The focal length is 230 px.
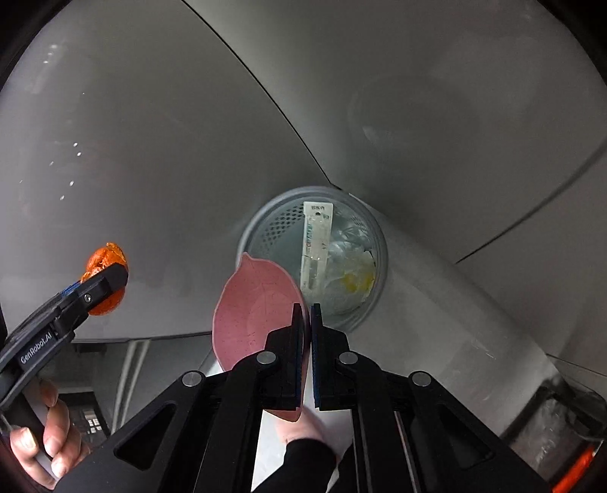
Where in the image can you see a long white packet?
[317, 243]

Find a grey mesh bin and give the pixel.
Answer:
(376,243)

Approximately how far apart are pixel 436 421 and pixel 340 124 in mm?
291

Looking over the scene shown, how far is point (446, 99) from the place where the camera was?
0.11 m

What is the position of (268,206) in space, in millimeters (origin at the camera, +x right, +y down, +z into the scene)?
(-65, -91, 398)

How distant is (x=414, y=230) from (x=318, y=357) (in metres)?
0.42

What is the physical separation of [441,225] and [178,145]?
38.3cm

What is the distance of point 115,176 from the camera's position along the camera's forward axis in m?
0.18

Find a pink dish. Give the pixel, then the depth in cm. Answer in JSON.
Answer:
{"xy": [254, 307], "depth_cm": 14.0}

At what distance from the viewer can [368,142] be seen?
247mm

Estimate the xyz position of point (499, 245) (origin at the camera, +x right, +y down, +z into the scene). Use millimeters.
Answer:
(242, -16, 215)

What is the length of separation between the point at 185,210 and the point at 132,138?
0.452 feet

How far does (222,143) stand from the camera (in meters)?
0.27

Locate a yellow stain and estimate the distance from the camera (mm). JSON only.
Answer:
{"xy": [353, 281], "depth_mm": 462}

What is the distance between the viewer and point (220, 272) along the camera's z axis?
448mm

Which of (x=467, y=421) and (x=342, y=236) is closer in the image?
(x=467, y=421)

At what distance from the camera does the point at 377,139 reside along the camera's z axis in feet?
0.75

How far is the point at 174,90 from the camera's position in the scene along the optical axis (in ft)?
0.56

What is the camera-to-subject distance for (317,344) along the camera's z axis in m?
0.09

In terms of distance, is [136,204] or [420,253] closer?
[136,204]

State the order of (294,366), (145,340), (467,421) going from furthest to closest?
(145,340) > (294,366) > (467,421)
